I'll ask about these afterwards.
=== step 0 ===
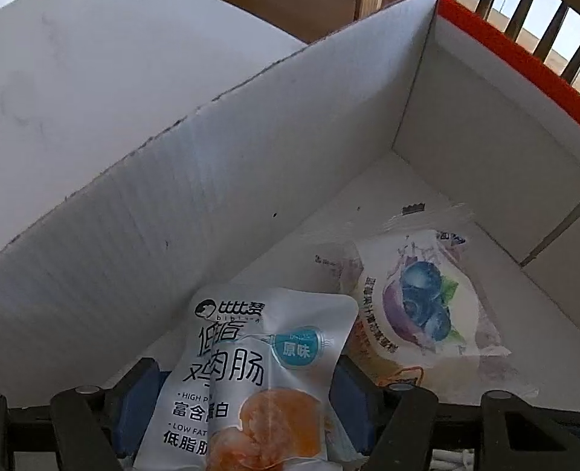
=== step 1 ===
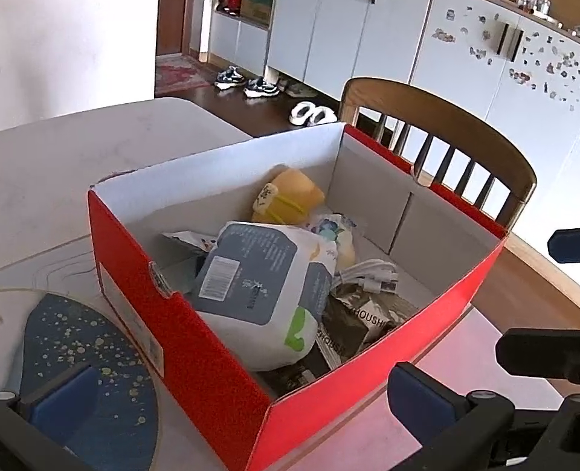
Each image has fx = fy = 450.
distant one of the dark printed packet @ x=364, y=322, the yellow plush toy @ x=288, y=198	The yellow plush toy
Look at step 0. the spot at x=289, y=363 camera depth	14.4 centimeters
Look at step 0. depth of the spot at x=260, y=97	13.6 centimeters
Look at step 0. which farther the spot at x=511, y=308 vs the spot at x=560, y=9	The spot at x=560, y=9
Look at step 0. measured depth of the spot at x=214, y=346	15.2 centimeters
